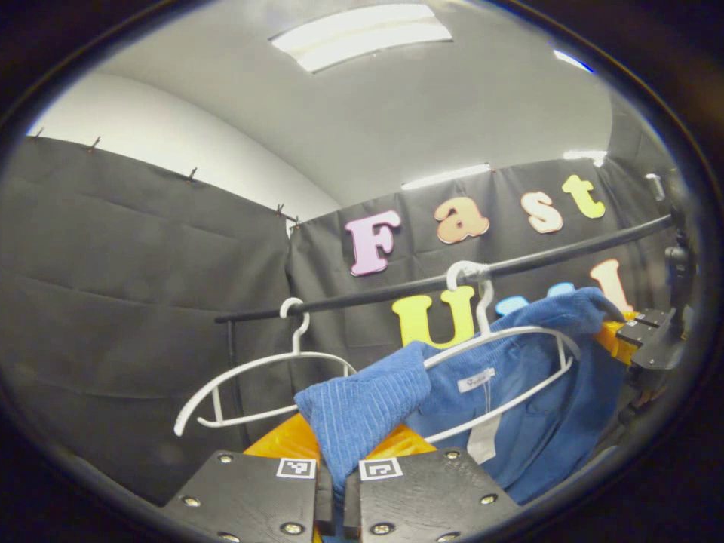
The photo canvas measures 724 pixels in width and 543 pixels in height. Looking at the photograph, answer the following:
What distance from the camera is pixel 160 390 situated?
0.57 m

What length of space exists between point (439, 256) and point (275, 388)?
1037 millimetres

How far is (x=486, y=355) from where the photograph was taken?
264 mm

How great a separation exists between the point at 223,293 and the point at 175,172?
822 millimetres

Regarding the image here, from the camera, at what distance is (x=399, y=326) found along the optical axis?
1.01m

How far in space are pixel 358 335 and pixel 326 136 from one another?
2.21m

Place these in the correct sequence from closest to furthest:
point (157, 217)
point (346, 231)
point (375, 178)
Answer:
point (157, 217), point (346, 231), point (375, 178)

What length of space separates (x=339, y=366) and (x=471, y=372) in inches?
34.33

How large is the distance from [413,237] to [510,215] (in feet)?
1.65

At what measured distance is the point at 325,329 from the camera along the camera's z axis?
3.675ft

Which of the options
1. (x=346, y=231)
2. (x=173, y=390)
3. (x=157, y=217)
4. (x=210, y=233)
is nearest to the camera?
(x=173, y=390)

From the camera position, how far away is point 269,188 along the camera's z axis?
6.307ft

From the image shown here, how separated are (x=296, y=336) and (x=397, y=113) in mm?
2352

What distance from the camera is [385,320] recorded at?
3.421ft

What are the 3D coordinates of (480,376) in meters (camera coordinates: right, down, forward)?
(0.149, 0.145, 0.246)

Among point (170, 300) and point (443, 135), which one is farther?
point (443, 135)

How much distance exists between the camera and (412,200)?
3.995 feet

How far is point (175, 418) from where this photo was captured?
0.56m

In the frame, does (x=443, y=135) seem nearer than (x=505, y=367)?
No

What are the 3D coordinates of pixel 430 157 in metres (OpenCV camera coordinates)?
(0.797, -1.442, 2.373)

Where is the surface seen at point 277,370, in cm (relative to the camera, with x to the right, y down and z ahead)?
(-39.5, 54.5, 102.1)

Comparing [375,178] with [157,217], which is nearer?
[157,217]

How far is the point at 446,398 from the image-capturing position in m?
0.23
